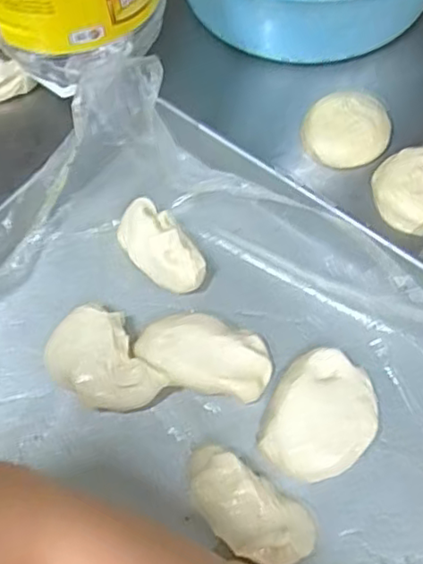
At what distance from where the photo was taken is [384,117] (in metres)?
0.579

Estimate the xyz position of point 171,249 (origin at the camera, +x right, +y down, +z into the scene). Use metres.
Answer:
(-0.034, -0.028, 0.521)

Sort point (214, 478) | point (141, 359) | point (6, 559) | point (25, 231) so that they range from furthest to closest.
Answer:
1. point (25, 231)
2. point (141, 359)
3. point (214, 478)
4. point (6, 559)

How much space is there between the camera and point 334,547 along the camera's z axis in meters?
0.442

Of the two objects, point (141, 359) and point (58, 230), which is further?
point (58, 230)

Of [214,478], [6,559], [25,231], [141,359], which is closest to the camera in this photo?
[6,559]

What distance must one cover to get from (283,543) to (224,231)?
0.264 metres

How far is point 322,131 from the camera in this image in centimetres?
57.3

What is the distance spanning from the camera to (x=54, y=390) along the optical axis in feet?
1.676

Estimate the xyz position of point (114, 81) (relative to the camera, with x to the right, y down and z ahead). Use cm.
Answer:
(-8.1, -16.8, 51.3)

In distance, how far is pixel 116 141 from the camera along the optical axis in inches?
20.22

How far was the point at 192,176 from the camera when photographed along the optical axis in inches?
21.13

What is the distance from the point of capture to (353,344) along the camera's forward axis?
512 mm

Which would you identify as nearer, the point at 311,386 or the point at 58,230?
the point at 311,386

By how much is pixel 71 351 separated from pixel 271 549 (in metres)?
0.203

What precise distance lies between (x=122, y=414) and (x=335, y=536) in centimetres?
18.2

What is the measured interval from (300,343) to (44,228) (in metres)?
0.246

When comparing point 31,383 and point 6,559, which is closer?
point 6,559

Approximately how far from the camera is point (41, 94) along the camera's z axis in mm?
650

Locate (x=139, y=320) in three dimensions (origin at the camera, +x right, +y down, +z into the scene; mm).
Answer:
(-61, 32, 529)

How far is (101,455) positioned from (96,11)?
338 mm

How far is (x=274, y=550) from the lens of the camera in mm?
420

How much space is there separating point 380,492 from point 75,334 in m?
0.258
